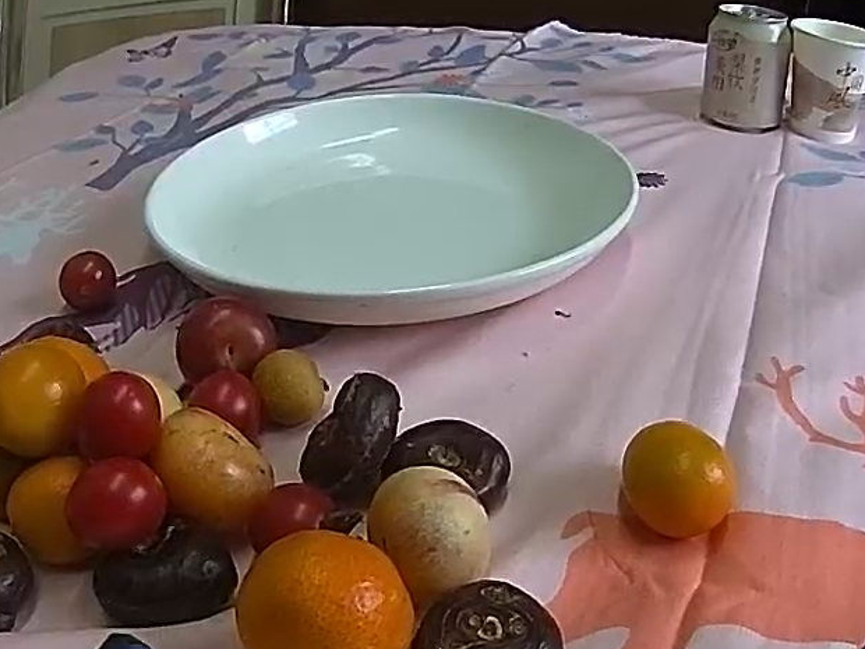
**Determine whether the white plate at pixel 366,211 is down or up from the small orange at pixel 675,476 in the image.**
up

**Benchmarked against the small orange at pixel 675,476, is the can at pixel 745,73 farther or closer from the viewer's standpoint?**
farther

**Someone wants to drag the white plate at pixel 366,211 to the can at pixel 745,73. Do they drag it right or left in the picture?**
right

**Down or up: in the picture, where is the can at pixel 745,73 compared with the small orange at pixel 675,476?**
up

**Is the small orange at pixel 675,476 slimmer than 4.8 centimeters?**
yes

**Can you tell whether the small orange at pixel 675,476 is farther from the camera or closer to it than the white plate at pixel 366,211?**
closer

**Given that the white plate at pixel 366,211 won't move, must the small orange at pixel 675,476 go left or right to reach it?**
left

